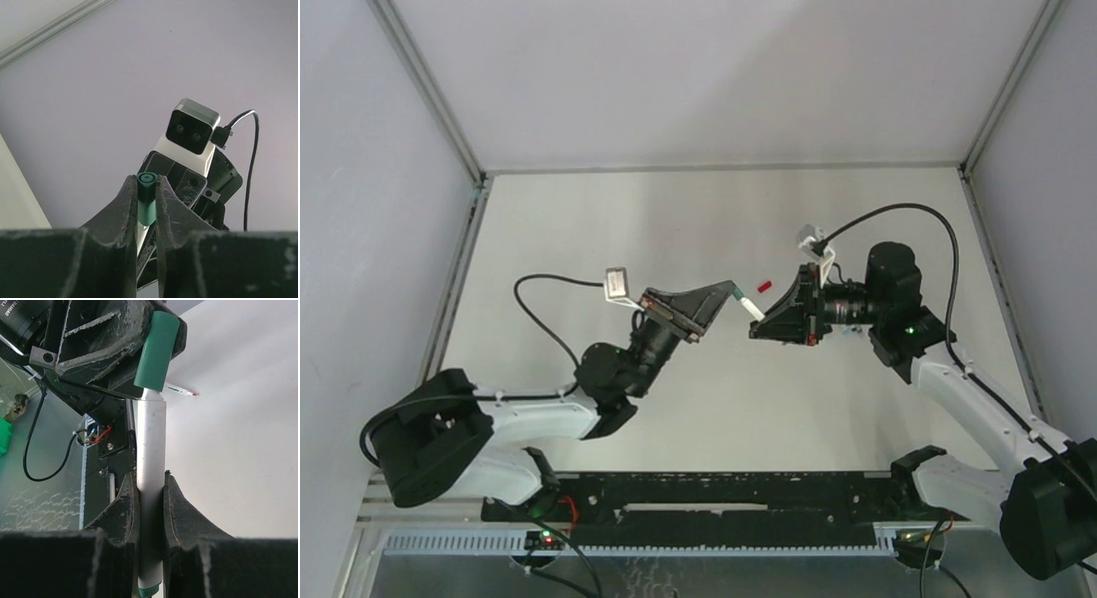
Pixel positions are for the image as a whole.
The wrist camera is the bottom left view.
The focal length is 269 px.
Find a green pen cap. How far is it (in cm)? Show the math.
Location: (156, 353)
Endpoints: (143, 347), (171, 355)
Apparent span = √((171 - 143)² + (355 - 347)²) = 29 px
Real span ≈ 1.2 cm
Distance from the camera = focal length · real span / apparent span = 269 · 1.2 / 29 = 11.1 cm
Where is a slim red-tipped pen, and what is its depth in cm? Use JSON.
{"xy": [181, 391], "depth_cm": 52.5}
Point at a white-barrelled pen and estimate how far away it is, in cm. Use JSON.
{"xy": [149, 439], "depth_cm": 11.5}
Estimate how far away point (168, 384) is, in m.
0.55
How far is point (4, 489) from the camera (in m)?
0.68
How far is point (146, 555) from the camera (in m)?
0.11
